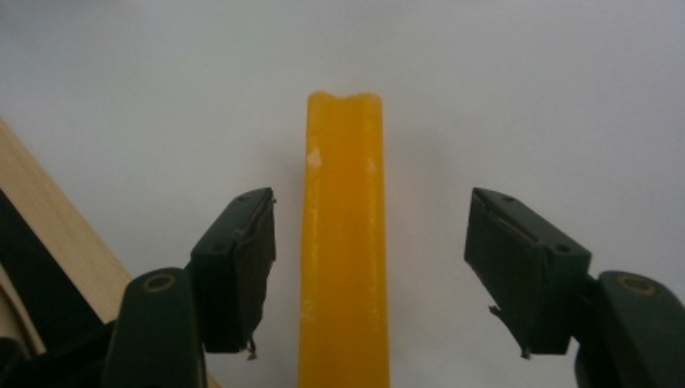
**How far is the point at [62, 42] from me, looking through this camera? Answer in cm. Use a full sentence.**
The estimated depth of the point at [62, 42] from the camera is 22.0 cm.

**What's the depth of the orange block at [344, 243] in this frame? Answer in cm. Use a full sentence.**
The orange block at [344, 243] has a depth from the camera of 11.6 cm.

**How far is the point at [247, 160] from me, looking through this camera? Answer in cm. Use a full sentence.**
From where the picture was taken, the point at [247, 160] is about 19.8 cm away.

